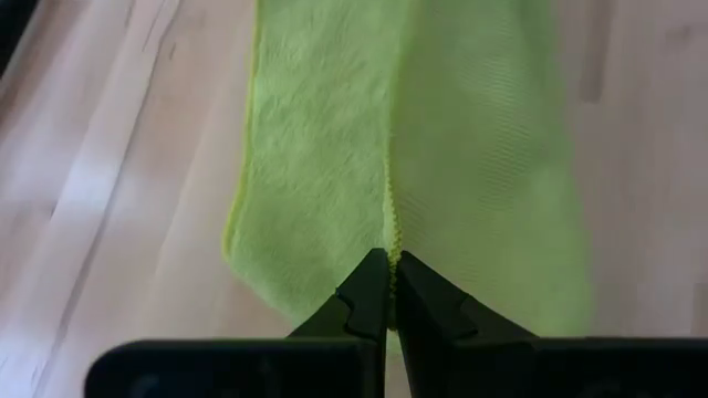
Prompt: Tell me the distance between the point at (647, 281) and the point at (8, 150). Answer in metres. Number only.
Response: 0.395

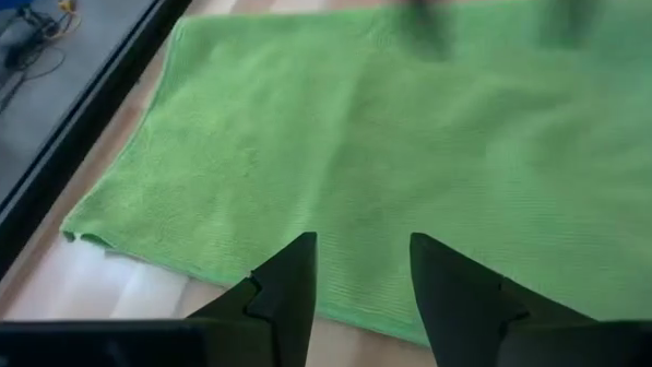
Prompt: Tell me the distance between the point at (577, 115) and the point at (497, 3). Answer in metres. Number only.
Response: 0.096

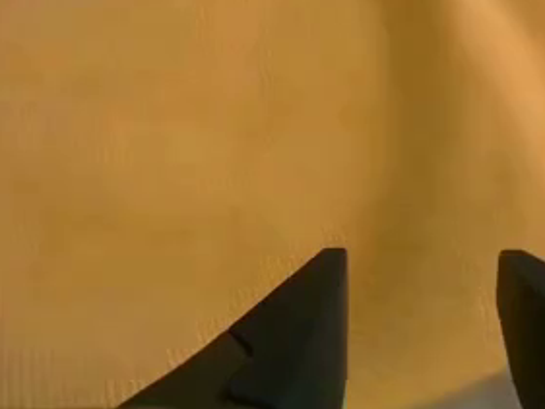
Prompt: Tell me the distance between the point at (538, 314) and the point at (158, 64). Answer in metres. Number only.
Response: 0.132

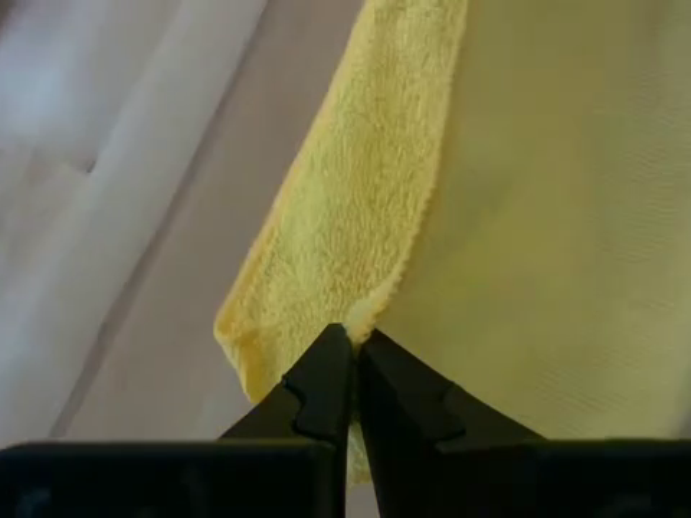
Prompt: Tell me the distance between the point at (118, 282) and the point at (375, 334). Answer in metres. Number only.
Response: 0.124

